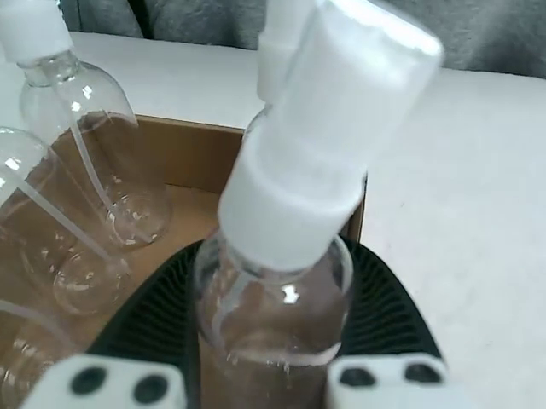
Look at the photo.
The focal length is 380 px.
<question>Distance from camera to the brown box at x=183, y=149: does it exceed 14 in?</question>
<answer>No</answer>
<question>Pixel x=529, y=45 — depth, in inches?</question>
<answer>I'd estimate 11.2 in.</answer>
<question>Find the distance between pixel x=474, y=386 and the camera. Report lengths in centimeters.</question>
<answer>Somewhere near 17.0 cm.</answer>
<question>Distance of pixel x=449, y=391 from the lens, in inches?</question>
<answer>It's roughly 2.8 in from the lens.</answer>
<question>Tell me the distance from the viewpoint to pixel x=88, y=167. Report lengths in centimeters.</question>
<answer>17.8 cm, roughly.</answer>
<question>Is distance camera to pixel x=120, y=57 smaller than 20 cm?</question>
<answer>No</answer>
